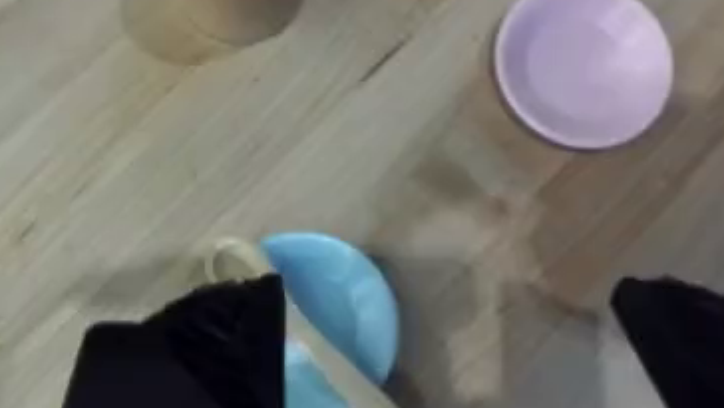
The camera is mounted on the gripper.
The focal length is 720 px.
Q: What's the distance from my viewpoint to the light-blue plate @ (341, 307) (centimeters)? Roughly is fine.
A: 30 centimeters
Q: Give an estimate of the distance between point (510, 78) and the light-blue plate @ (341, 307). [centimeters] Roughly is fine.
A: 13 centimeters
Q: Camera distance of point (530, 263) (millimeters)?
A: 325 millimeters
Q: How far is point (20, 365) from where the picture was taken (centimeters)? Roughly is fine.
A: 29 centimeters
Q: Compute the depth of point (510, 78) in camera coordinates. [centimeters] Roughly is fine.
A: 33 centimeters
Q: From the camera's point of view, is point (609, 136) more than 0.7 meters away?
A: Nope
